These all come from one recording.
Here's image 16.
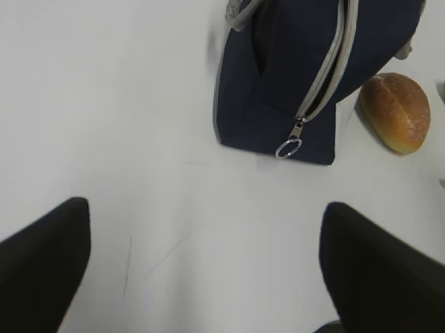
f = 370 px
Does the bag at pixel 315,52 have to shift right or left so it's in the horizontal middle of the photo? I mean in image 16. left
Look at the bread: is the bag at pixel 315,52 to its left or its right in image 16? left
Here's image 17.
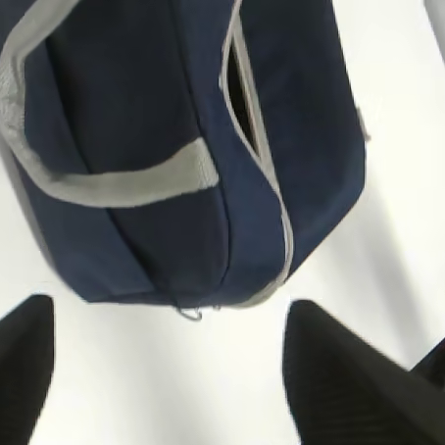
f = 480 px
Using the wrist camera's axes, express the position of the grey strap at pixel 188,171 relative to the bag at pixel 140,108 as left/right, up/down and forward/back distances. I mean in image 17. right 2.2 centimetres, down 3.2 centimetres and back 1.8 centimetres
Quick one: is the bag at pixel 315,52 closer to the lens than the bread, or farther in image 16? closer
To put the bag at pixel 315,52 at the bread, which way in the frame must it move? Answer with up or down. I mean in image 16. down
